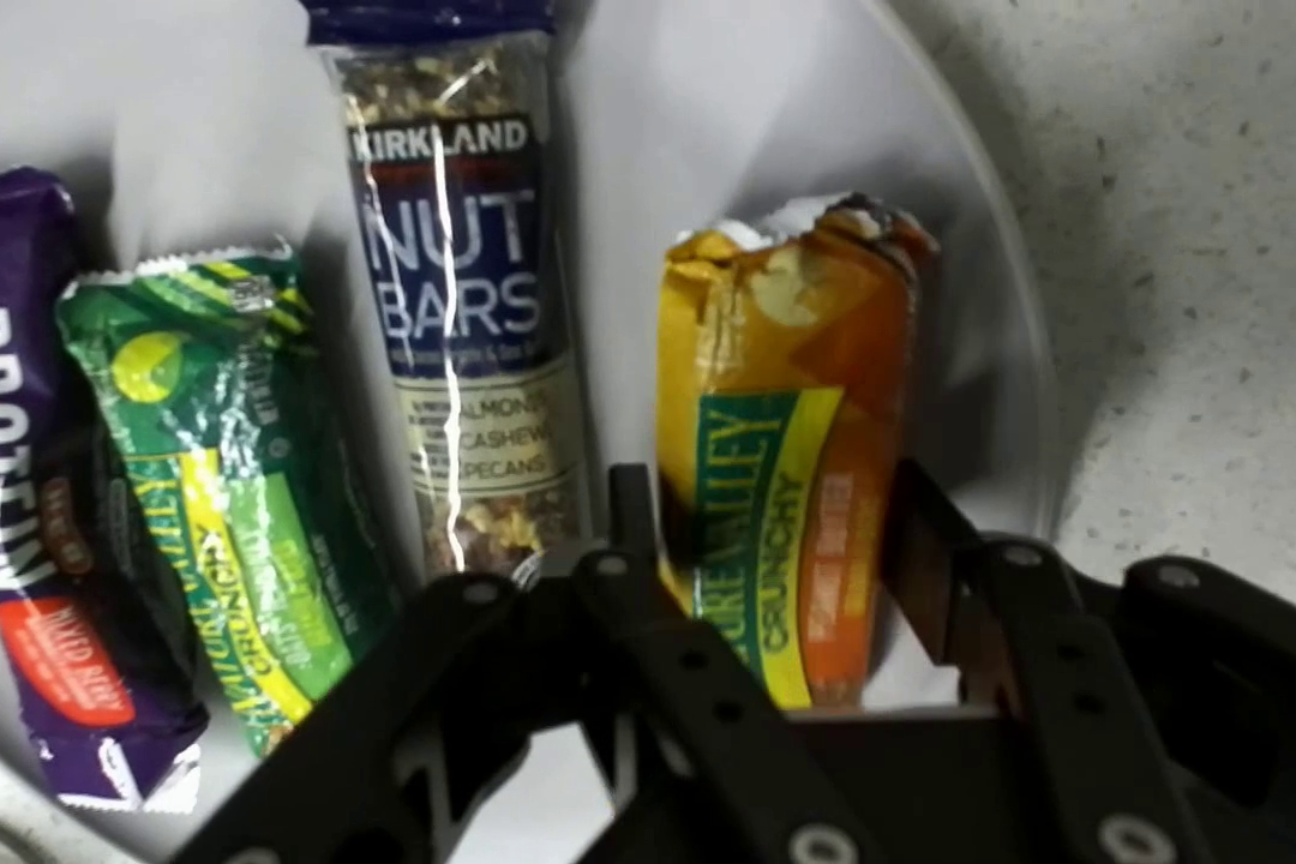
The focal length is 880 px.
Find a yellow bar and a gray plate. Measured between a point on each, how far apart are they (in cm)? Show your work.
Yellow bar: at (789, 349), depth ≈ 13.6 cm
Gray plate: at (202, 133), depth ≈ 17.0 cm
Gap in the image plane ≈ 11.6 cm
Depth gap = 17.0 − 13.6 = 3.4 cm
Straight-line distance = √(gap in the image plane² + depth gap²) = √(11.6² + 3.4²) = 12.1 cm
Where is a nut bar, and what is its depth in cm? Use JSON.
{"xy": [459, 288], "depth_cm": 15.5}
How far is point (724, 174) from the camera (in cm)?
16.0
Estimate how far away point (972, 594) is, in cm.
11.6
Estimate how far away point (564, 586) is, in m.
0.127
